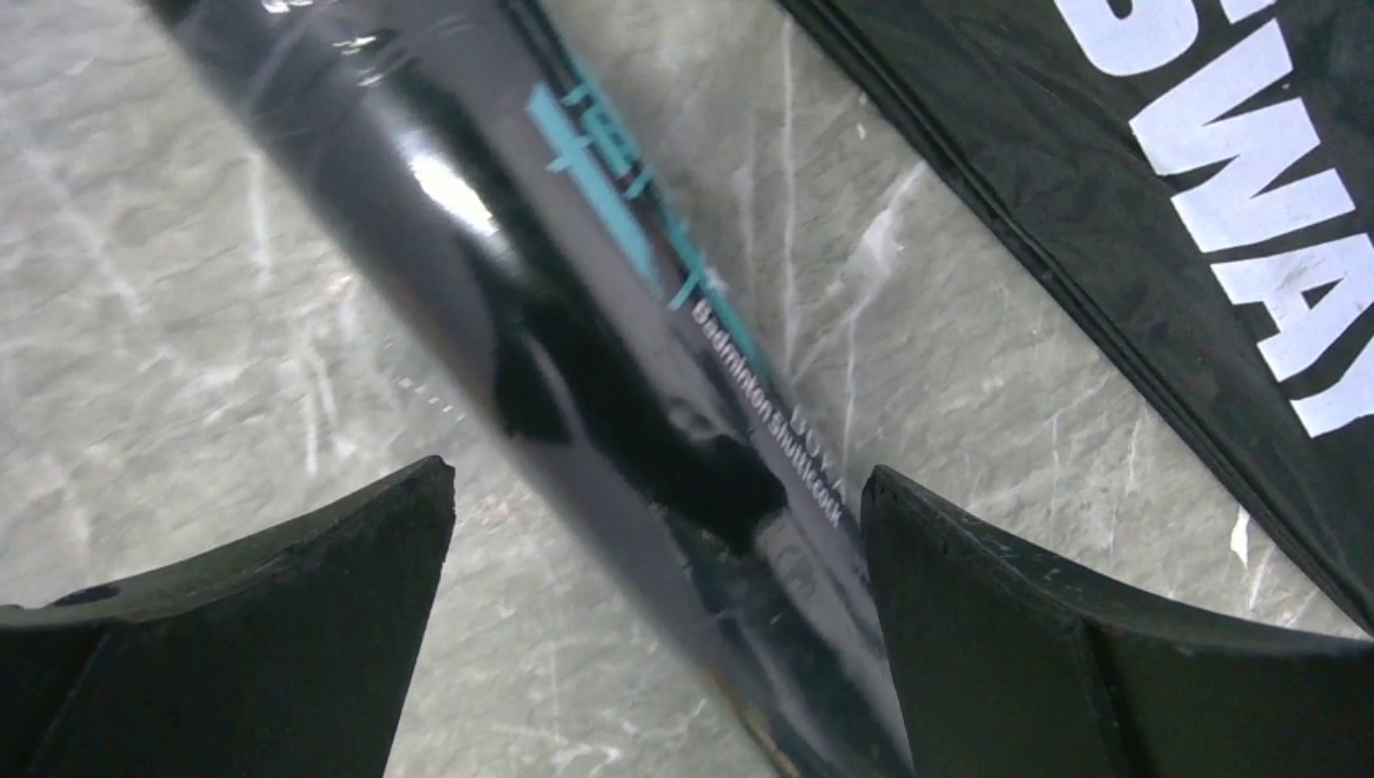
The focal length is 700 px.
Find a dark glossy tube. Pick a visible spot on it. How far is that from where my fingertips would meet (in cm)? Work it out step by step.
Where the fingertips would meet: pixel (656, 475), depth ≈ 14.9 cm
Dark glossy tube: pixel (422, 104), depth ≈ 12.6 cm
Ahead = object depth − fingertip depth = 12.6 − 14.9 = -2.3 cm
Right of the fingertips ≈ -4.2 cm
Down from the fingertips ≈ -7.0 cm
Distance = √(ahead² + right² + down²) = √((-2.3)² + (-4.2)² + (-7.0)²) = 8.5 cm
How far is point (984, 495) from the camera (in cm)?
23.6
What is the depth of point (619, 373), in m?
0.14
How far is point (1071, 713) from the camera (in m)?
0.07
